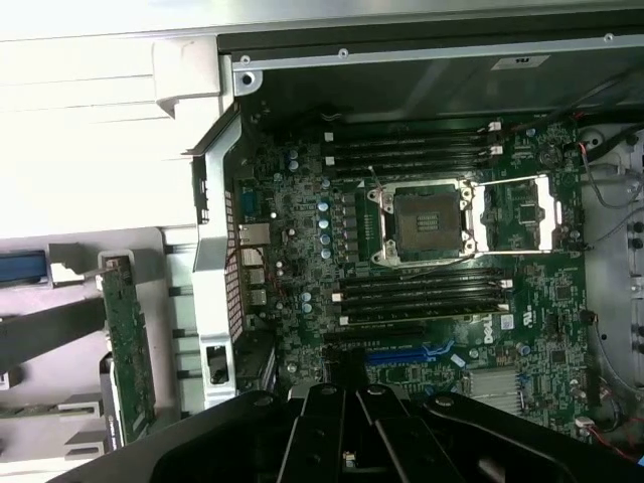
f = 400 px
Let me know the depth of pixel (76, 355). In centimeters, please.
36.5 cm
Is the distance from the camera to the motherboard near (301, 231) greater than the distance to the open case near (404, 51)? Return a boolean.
true
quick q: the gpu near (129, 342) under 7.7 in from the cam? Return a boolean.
false
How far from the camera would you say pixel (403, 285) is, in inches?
13.8 in
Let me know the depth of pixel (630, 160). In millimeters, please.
370 mm
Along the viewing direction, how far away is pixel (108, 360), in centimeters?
29.6 cm
